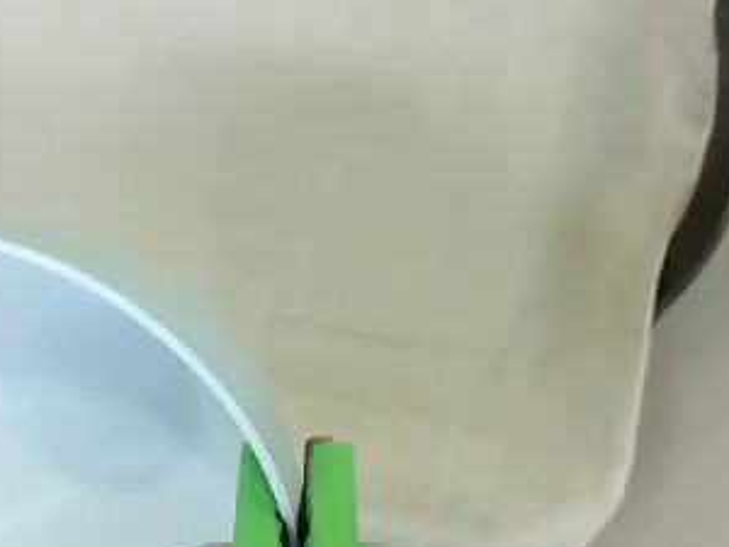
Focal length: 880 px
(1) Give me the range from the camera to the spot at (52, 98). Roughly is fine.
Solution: 273 mm
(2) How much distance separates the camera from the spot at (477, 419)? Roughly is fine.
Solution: 288 mm
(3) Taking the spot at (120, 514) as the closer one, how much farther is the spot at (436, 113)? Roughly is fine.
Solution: 83 mm
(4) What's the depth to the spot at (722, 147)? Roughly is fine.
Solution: 222 mm
